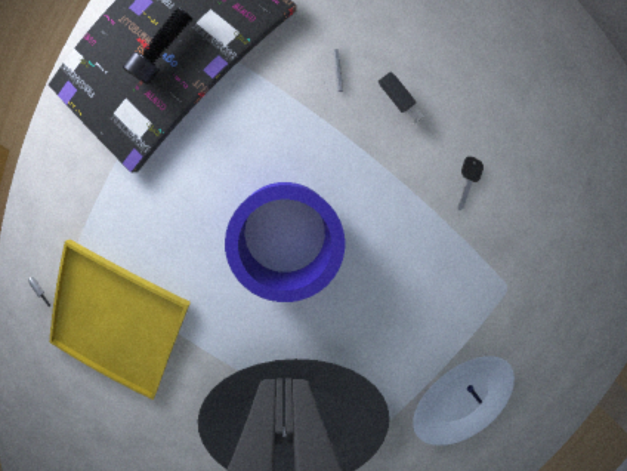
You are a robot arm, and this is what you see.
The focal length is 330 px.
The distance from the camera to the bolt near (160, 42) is 226 millimeters.
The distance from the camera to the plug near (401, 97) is 277 millimeters.
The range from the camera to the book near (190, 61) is 252 millimeters.
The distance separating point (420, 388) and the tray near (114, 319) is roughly 376 millimeters.
